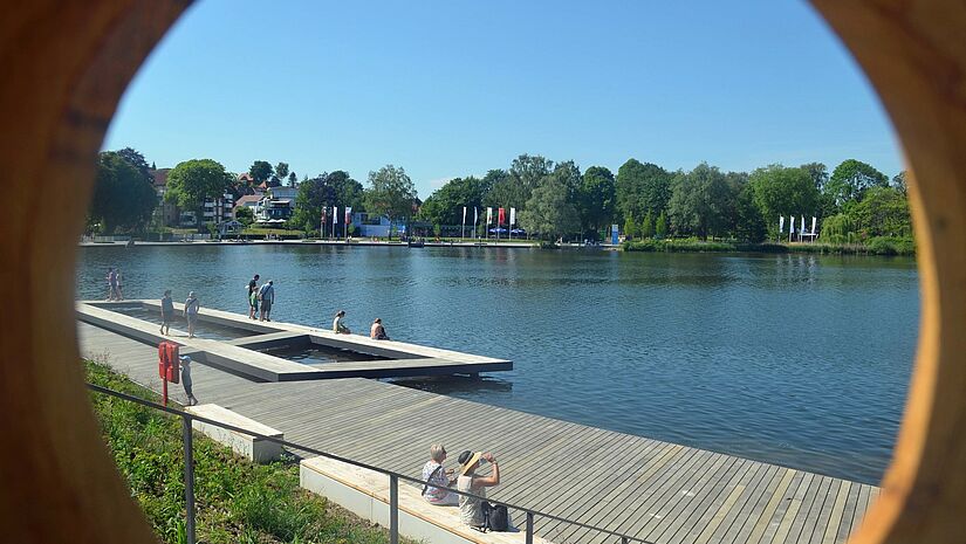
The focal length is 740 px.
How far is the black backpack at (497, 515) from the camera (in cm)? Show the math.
Opposite edges: (496, 503), (496, 531)
Actual span ≈ 25.3 cm
Span in the image = 531 - 503 = 28 px
Distance from the camera = focal length · actual span / span in the image = 740 · 25.3 / 28 = 668.6 cm
